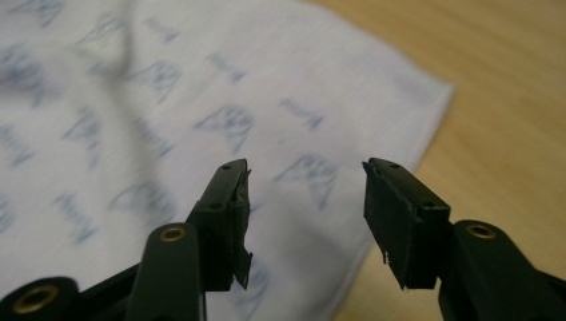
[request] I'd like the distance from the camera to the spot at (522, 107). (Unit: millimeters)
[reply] 198 mm
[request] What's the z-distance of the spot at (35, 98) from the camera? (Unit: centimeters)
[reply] 17.2 cm
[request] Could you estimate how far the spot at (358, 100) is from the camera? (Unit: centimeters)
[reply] 18.9 cm
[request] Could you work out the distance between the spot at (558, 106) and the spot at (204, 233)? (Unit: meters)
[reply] 0.253 m
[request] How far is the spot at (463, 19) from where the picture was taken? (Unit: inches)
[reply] 9.2 in
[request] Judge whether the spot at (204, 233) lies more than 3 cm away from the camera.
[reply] Yes
